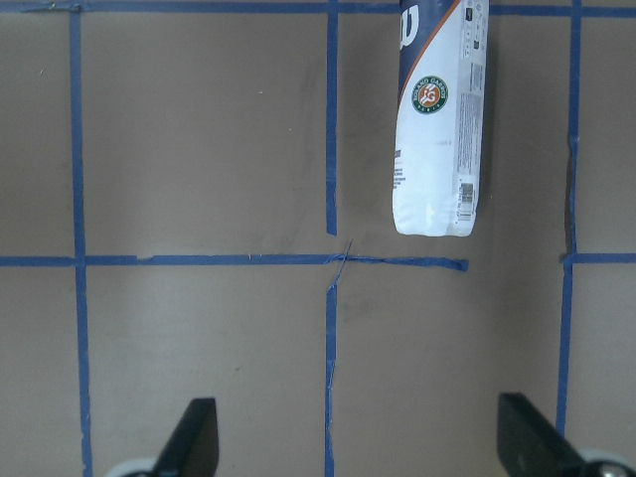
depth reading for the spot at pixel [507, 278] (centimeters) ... 46.0
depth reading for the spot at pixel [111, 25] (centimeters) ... 43.1
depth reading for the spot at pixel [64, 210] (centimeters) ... 44.3
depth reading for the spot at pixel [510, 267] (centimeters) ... 45.9
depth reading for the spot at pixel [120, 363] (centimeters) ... 45.6
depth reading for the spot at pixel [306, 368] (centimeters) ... 46.2
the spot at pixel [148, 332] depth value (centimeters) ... 45.5
